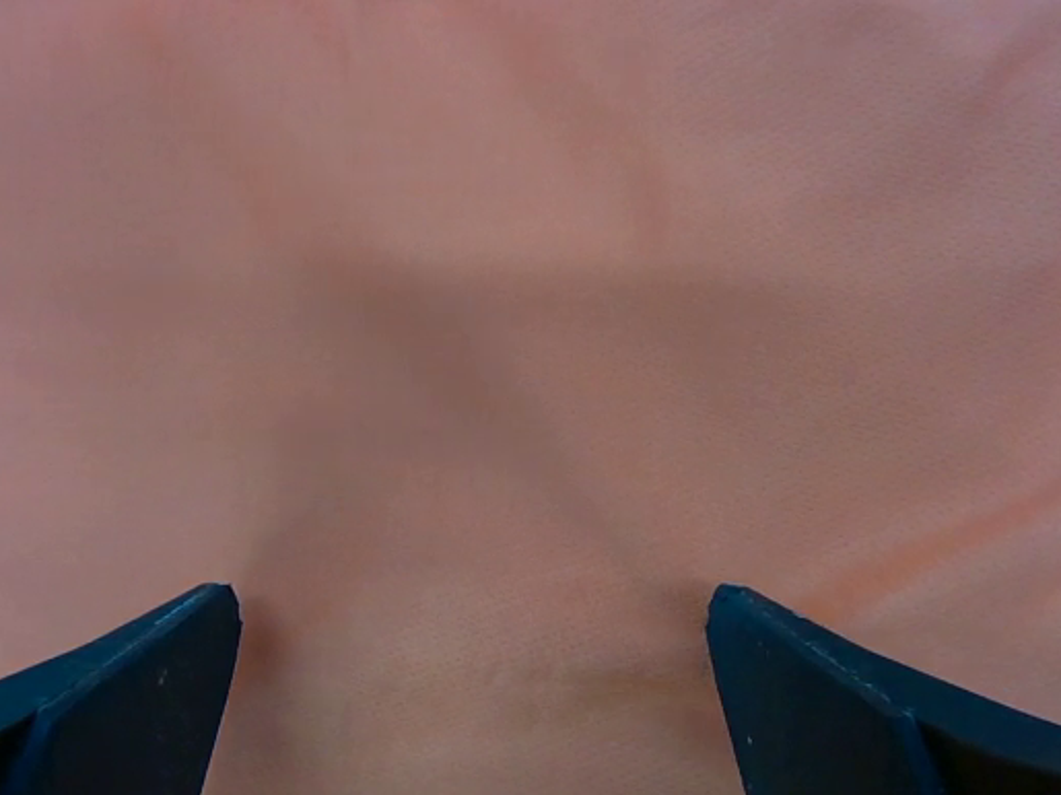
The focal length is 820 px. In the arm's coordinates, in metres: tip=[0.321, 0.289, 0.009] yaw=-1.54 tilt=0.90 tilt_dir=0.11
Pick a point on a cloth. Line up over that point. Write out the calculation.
Cloth: at (472, 328)
Where the gripper would land: (472, 601)
Error right in the image ≈ 0.001 m
Error up in the image ≈ 0.053 m
Image right, in the arm's axes = (cos(yaw), sin(yaw)) = (cos(-1.54), sin(-1.54)) = (0.031, -1.000)
Image up, in the arm's axes = (-sin(yaw), cos(yaw)) = (1.000, 0.031)
Move = error right × image right + error up × image up = 0.001 × (0.031, -1.000) + 0.053 × (1.000, 0.031) = (0.053, 0.001) m
New position = tip + move = (0.321, 0.289) + (0.053, 0.001) = (0.374, 0.290) m
Length of the move = √(0.053² + 0.001²) = 0.053 m
Lined up before the move (within 0.02 m)? 0.053 ≥ 0.02, so no
